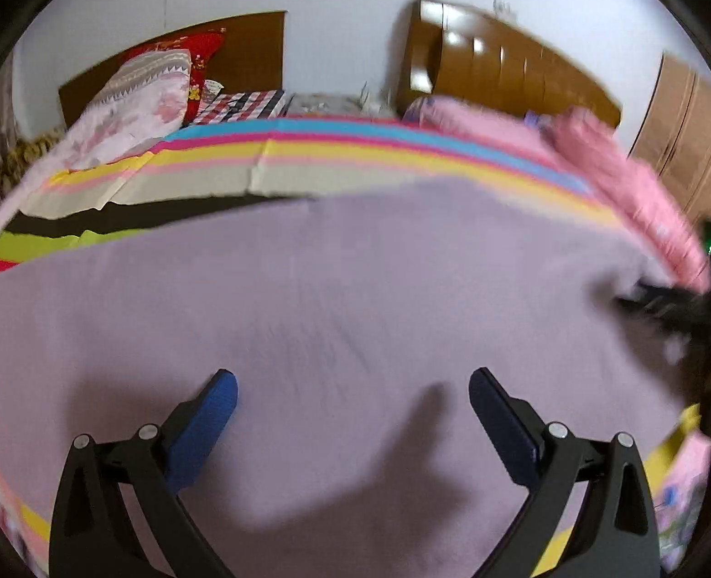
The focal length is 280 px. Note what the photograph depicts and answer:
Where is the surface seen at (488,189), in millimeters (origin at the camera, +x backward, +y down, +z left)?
(-265, -107, -143)

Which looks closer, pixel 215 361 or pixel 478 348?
pixel 215 361

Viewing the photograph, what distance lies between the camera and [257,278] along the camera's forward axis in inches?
6.23

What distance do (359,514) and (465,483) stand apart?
0.051 meters

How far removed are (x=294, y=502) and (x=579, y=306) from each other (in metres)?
0.243

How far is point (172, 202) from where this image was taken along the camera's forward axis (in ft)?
0.700

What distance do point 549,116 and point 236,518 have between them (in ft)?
6.612

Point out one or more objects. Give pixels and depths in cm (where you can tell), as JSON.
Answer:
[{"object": "headboard", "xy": [255, 53]}, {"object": "striped bedspread", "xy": [355, 148], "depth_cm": 31.9}, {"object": "lilac pants", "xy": [337, 285], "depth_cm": 16.3}]

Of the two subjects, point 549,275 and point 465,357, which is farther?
point 549,275

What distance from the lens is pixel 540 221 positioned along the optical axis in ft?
0.832

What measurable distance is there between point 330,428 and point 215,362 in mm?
64

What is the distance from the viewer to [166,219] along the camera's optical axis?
195 mm

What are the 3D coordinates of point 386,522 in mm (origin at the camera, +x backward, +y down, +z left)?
(-87, 97, -13)

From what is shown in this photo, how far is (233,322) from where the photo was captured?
0.455ft

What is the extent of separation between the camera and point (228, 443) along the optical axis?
100 mm

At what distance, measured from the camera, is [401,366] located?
13.6 cm

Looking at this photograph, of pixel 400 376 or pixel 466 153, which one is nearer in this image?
pixel 400 376

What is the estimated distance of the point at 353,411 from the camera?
0.119m
